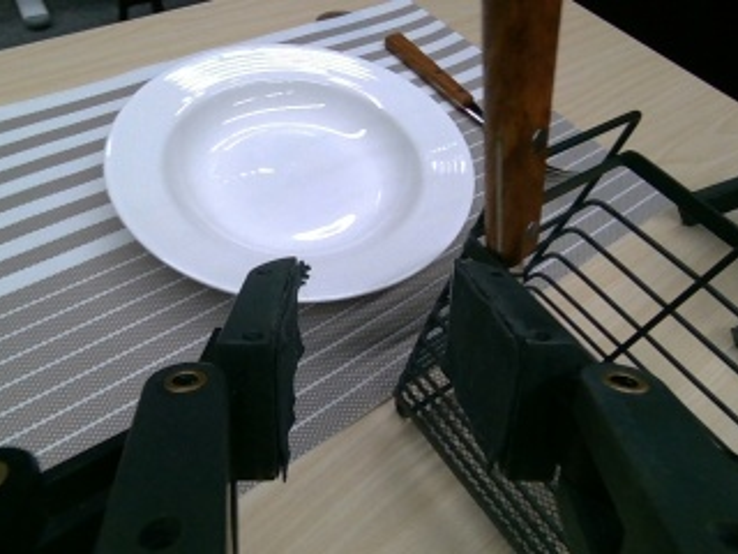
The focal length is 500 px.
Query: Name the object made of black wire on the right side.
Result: A wire basket or rack
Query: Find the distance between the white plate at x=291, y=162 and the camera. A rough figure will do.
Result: Around 318 millimetres
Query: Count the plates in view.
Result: One
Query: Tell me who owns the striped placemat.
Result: Can't tell from the photo
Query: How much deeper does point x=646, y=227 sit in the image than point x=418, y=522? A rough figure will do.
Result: Around 128 millimetres
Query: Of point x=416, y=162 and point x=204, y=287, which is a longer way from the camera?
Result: Point x=416, y=162
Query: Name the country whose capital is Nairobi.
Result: Kenya
